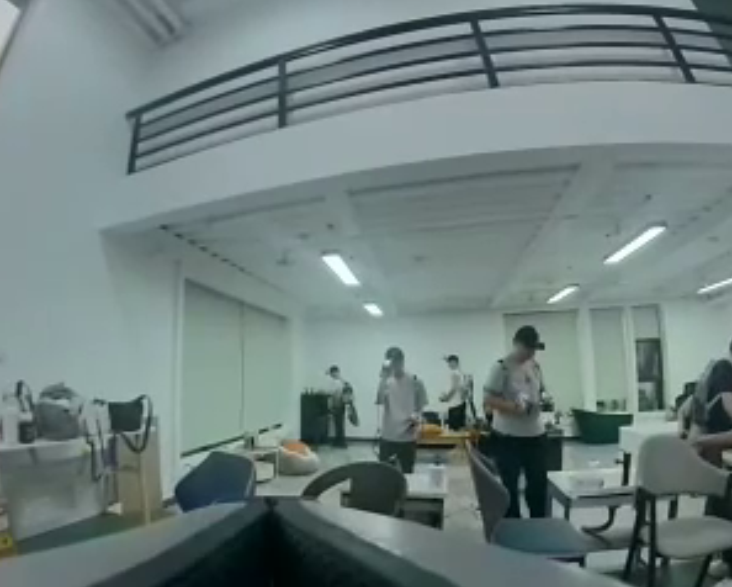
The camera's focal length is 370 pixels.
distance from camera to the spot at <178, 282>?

14.0 ft

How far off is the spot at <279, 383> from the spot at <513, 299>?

16.9 ft

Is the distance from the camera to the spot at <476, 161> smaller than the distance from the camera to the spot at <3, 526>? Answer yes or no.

no

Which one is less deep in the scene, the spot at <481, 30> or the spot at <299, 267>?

the spot at <481, 30>

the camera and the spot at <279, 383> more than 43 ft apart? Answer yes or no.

no

